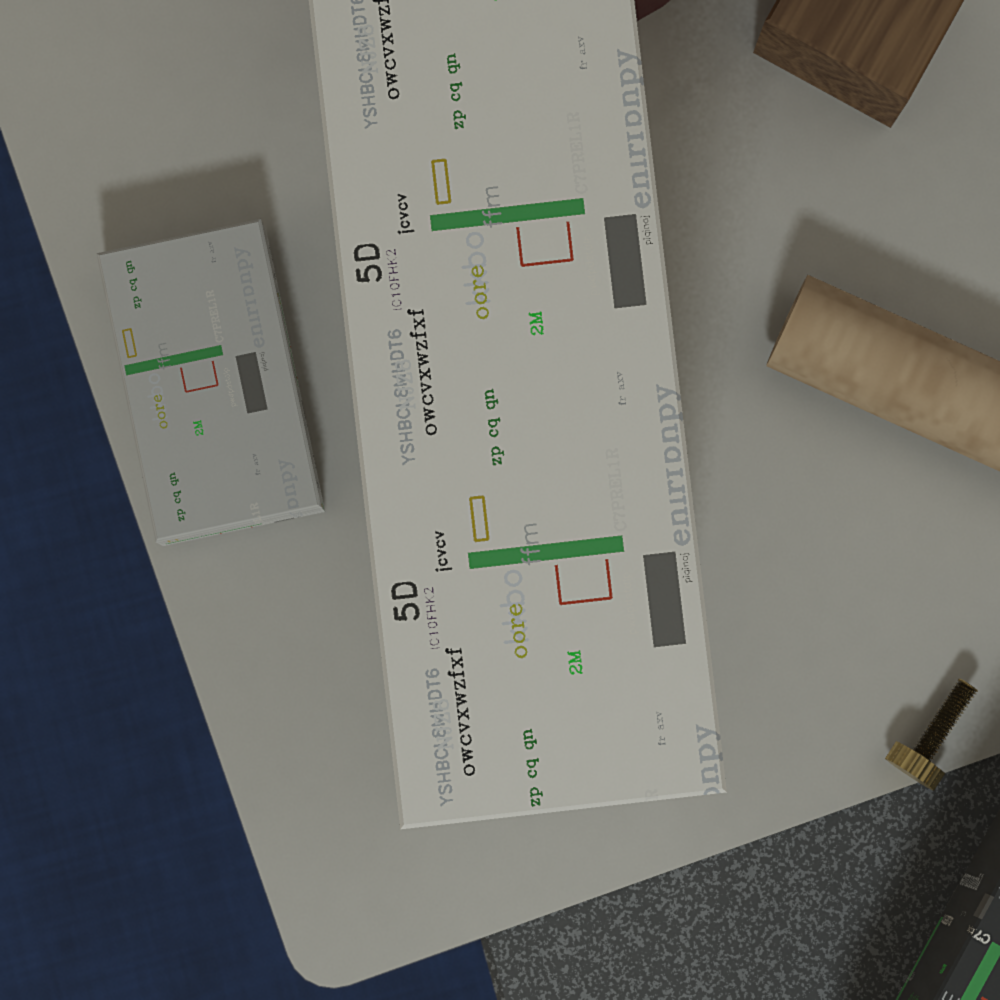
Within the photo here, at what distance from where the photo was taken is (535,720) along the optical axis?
60.4cm

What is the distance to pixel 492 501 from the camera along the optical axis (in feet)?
1.990

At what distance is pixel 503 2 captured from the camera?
24.12 inches

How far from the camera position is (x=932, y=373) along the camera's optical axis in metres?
0.804

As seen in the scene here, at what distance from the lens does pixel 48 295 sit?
5.480 ft

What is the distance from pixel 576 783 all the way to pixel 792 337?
230 millimetres

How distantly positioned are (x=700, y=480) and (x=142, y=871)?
2.871 ft

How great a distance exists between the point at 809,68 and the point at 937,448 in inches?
3.94

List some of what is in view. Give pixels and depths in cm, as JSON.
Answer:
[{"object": "bolt", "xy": [932, 737], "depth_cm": 81.4}]

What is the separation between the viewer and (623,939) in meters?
0.823

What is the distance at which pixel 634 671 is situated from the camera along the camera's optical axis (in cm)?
60.4

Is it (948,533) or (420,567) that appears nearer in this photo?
(420,567)

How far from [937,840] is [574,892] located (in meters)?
0.092

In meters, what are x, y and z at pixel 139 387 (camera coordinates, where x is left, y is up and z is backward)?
(0.088, 0.028, -0.809)

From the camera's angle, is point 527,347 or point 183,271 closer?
point 527,347

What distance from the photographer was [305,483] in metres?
0.807

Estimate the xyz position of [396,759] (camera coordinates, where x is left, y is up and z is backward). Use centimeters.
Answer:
(1.9, -4.7, -60.3)
